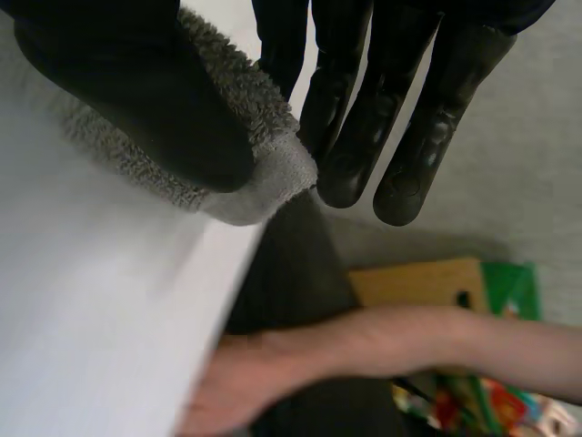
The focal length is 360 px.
Looking at this photo, is point <470, 234> farther from the camera than point <59, 286>? Return a boolean.
True

How far is point <507, 188> from where the picture was taken? Use inches.
34 in

How far are point <478, 180> and point <431, 241> from each other? Use inches.
8 in

What's the z-distance of point <578, 217> from the camera? Use inches.
32 in

Estimate the distance between the camera and point <456, 227>. Use inches.
37 in

Point <478, 180> — depth? Use inches.
35 in

